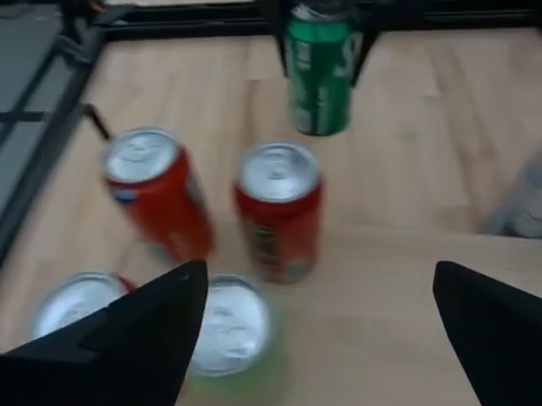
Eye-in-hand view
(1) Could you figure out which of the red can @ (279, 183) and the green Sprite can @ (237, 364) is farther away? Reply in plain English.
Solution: In terms of distance to the camera, between the red can @ (279, 183) and the green Sprite can @ (237, 364) the larger belongs to the red can.
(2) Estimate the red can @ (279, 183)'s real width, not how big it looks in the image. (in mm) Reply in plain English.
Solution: For the red can @ (279, 183), the width is 57 mm.
